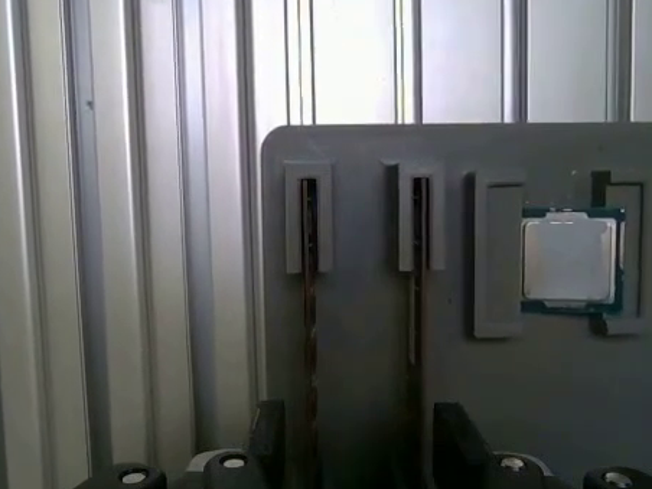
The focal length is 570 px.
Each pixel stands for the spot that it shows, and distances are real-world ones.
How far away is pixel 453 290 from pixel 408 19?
0.10 metres

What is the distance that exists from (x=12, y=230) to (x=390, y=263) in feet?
0.45

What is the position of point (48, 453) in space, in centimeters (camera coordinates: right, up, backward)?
(-10.5, -7.9, -21.3)

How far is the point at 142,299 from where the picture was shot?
0.686ft

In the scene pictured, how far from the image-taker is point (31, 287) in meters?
0.21

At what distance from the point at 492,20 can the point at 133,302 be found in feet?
0.55

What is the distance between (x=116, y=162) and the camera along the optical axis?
20.5 centimetres

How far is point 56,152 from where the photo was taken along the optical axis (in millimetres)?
203

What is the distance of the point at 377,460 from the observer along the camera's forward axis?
210mm

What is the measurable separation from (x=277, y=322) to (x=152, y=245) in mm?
54

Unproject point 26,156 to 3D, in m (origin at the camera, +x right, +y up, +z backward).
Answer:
(-0.108, 0.032, -0.203)

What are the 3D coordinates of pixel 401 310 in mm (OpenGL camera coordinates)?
(27, -24, -205)

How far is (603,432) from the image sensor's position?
21.3 centimetres

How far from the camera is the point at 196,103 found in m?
0.20

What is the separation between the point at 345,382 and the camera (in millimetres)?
207

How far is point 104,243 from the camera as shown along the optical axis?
0.678 ft

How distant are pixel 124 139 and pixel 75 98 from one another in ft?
0.07

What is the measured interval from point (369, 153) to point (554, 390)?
0.11m
